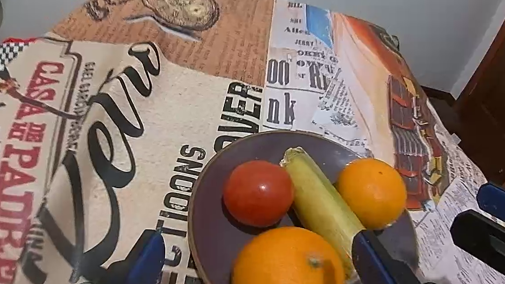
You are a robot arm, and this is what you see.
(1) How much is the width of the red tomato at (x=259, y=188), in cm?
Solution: 4.7 centimetres
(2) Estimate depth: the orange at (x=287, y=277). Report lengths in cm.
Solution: 13.1 centimetres
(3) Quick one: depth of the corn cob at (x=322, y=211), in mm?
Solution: 192 millimetres
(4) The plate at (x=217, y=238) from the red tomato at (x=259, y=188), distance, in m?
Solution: 0.045 metres
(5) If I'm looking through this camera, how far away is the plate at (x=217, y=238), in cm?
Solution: 18.2 centimetres
